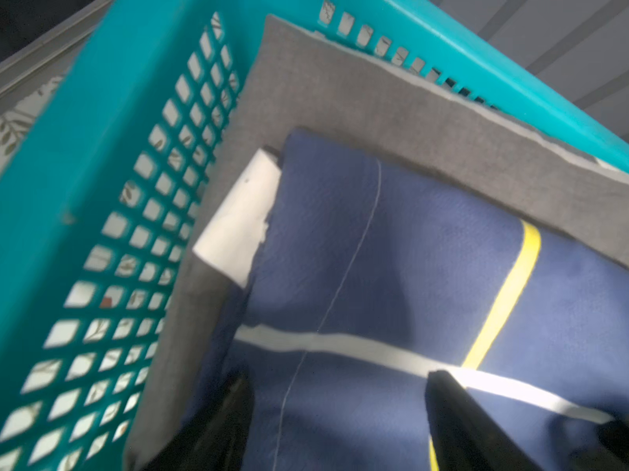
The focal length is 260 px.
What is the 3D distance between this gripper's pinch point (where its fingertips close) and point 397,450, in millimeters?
34

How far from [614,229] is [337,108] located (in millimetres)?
151

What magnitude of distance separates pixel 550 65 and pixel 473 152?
231 mm

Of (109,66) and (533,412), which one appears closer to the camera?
(109,66)

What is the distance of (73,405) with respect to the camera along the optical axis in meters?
0.097

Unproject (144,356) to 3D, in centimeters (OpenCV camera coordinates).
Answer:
(-8.0, 5.4, 13.3)

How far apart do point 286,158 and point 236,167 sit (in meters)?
0.017

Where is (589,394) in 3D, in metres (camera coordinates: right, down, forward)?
(0.129, 0.070, 0.113)

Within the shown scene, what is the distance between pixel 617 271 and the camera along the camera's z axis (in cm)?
10.8

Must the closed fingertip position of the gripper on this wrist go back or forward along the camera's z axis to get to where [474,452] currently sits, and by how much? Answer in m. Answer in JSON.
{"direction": "back", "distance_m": 0.036}

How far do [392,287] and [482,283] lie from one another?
36 mm

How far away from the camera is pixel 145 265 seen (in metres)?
0.118

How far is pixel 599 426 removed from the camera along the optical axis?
0.394 ft

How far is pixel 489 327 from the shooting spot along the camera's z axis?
0.328ft

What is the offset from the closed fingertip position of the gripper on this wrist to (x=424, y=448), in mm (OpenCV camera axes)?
(35, 27, 4)

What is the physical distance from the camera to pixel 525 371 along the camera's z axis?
4.22 inches

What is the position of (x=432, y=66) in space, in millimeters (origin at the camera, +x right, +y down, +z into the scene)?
(65, -87, 140)

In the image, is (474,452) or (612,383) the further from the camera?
(612,383)

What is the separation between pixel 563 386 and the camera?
4.36 inches

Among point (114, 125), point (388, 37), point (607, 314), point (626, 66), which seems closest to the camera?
point (114, 125)

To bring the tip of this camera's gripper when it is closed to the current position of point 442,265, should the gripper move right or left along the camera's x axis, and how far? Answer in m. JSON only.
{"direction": "right", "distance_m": 0.040}

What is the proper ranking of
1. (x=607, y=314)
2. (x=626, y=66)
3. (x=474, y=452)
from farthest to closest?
(x=626, y=66) → (x=607, y=314) → (x=474, y=452)

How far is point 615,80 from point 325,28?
0.276m

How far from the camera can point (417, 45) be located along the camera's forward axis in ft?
0.436

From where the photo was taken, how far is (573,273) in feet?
0.336

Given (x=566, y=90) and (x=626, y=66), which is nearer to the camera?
(x=626, y=66)

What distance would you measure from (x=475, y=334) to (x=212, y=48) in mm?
162
